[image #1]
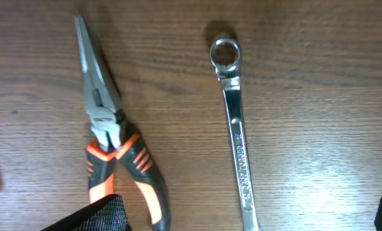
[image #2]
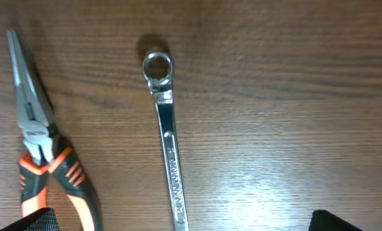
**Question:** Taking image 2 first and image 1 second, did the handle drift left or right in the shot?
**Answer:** Right.

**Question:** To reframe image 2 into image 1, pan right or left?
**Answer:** Left.

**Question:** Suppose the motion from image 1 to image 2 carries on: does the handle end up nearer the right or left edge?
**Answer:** Left.

